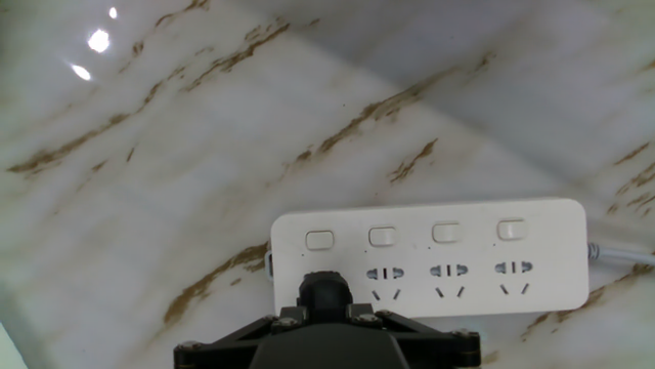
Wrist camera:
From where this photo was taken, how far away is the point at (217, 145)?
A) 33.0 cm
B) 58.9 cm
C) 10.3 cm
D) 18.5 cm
A
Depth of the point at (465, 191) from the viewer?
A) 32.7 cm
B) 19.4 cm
A
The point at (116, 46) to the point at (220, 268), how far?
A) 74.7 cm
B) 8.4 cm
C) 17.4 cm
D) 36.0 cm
C
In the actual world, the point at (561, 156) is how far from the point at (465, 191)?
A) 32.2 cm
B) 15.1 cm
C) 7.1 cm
C
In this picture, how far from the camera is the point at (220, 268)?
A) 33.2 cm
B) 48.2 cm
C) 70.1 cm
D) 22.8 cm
A
